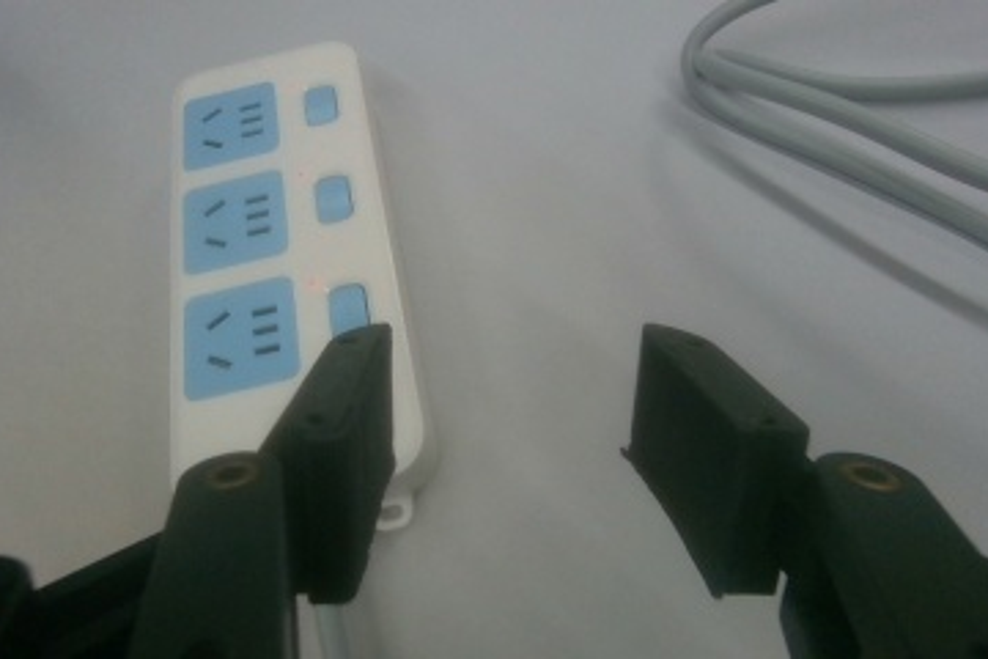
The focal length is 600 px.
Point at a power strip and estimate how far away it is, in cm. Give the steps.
Position in the image: (286, 281)
Edges: (174, 286), (399, 286)
Size in pixels = 399 - 174 = 225 px
True size: about 7.2 cm
Distance from the camera = focal length * true size / size in pixels = 600 * 7.2 / 225 = 19.2 cm
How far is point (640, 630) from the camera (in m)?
0.162
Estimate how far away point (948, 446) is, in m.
0.173
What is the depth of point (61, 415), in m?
0.205
